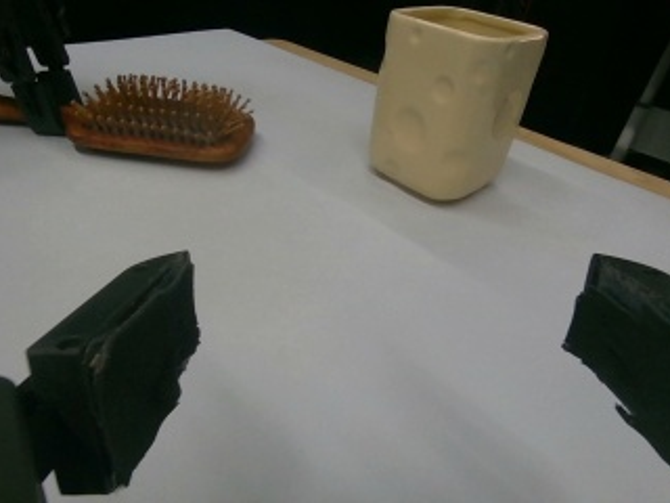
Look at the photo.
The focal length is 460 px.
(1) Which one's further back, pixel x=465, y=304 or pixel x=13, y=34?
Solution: Pixel x=13, y=34.
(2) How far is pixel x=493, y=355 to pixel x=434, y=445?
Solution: 5.9 cm.
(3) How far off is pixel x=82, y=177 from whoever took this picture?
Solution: 30.1 cm.
